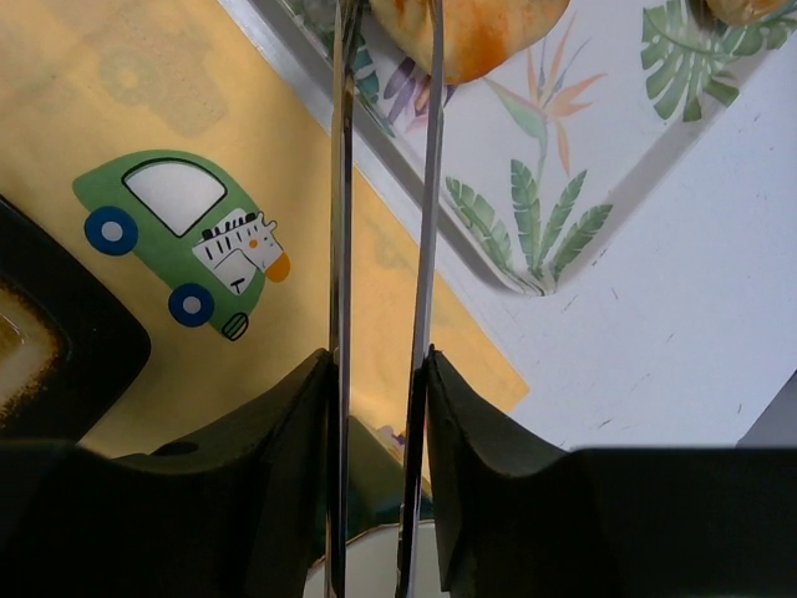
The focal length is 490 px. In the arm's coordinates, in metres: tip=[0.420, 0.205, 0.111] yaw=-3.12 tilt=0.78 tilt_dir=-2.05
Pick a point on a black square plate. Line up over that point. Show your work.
Black square plate: pixel (72, 348)
Going straight down, the gripper lands at: (301, 300)
Gap right in the image ~ -0.091 m
Gap up in the image ~ -0.006 m
Image right, in the arm's axes = (cos(yaw), sin(yaw)) = (cos(-3.12), sin(-3.12)) = (-1.000, -0.022)
Image up, in the arm's axes = (-sin(yaw), cos(yaw)) = (0.022, -1.000)
Move = gap right * image right + gap up * image up = -0.091 * (-1.000, -0.022) + (-0.006) * (0.022, -1.000) = (0.091, 0.008) m
New position = tip + move = (0.420, 0.205) + (0.091, 0.008) = (0.511, 0.213) m
Distance to move = sqrt(0.091**2 + 0.008**2) = 0.091 m
Already lined up (within 0.02 m)? 0.091 >= 0.02, so no
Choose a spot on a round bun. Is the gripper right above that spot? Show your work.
Round bun: pixel (488, 31)
Going straight down, the gripper lands at: (301, 300)
Gap right in the image ~ 0.068 m
Gap up in the image ~ 0.115 m
Image right, in the arm's axes = (cos(yaw), sin(yaw)) = (cos(-3.12), sin(-3.12)) = (-1.000, -0.022)
Image up, in the arm's axes = (-sin(yaw), cos(yaw)) = (0.022, -1.000)
Move = gap right * image right + gap up * image up = 0.068 * (-1.000, -0.022) + 0.115 * (0.022, -1.000) = (-0.065, -0.116) m
New position = tip + move = (0.420, 0.205) + (-0.065, -0.116) = (0.355, 0.089) m
Distance to move = sqrt((-0.065)**2 + (-0.116)**2) = 0.133 m
Lined up (within 0.02 m)? 0.133 >= 0.02, so no
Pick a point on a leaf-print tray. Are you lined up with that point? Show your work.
Leaf-print tray: pixel (561, 140)
Going straight down, the gripper lands at: (301, 300)
Gap right in the image ~ 0.145 m
Gap up in the image ~ 0.080 m
Image right, in the arm's axes = (cos(yaw), sin(yaw)) = (cos(-3.12), sin(-3.12)) = (-1.000, -0.022)
Image up, in the arm's axes = (-sin(yaw), cos(yaw)) = (0.022, -1.000)
Move = gap right * image right + gap up * image up = 0.145 * (-1.000, -0.022) + 0.080 * (0.022, -1.000) = (-0.143, -0.083) m
New position = tip + move = (0.420, 0.205) + (-0.143, -0.083) = (0.277, 0.122) m
Distance to move = sqrt((-0.143)**2 + (-0.083)**2) = 0.165 m
Lined up (within 0.02 m)? 0.165 >= 0.02, so no
